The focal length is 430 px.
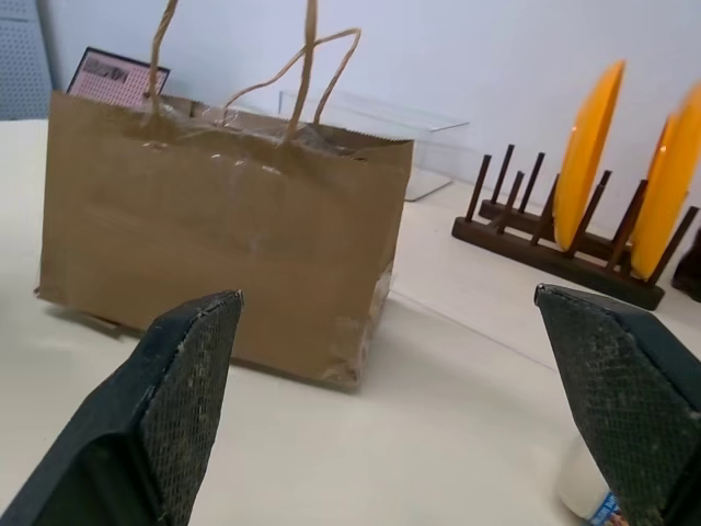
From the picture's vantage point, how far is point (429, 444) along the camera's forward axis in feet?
0.75

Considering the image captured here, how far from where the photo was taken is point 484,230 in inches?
18.48

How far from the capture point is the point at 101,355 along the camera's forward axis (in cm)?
24.8

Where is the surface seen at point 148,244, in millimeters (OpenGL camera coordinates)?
(-109, 10, -237)

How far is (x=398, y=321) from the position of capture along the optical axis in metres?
0.33

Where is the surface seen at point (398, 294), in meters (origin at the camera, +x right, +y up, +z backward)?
(0.044, -0.026, -0.360)

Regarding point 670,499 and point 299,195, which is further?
point 299,195

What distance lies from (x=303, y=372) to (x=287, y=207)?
0.310 feet

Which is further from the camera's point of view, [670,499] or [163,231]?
[163,231]

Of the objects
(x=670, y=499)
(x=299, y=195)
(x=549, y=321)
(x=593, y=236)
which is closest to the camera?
(x=670, y=499)

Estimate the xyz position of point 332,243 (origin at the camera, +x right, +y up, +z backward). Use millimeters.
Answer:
(-7, 10, -221)

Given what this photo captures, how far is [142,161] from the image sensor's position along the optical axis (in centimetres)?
22.4

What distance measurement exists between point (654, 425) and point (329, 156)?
0.17 m

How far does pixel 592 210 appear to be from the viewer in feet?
1.39

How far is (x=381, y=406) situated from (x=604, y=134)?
29.8cm

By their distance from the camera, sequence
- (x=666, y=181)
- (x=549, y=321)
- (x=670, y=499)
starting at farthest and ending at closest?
(x=666, y=181) → (x=549, y=321) → (x=670, y=499)

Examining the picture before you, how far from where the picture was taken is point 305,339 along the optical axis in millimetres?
240

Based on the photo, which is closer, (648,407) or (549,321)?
(648,407)

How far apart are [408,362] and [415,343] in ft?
0.08

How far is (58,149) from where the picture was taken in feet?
0.76

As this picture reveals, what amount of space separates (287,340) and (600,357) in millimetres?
184

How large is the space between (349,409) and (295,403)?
0.101ft

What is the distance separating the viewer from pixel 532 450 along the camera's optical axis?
9.19 inches
